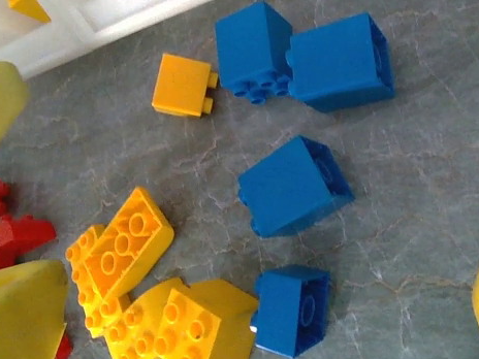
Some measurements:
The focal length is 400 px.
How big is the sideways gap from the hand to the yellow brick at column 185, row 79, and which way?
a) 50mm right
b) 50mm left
b
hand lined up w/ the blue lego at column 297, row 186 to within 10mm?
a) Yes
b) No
b
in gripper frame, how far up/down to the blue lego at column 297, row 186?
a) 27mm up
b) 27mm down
b
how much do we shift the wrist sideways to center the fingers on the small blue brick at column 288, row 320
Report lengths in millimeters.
7mm right
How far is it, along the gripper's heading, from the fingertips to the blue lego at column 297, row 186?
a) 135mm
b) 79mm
b
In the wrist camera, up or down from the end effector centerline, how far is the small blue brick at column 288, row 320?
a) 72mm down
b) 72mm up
a
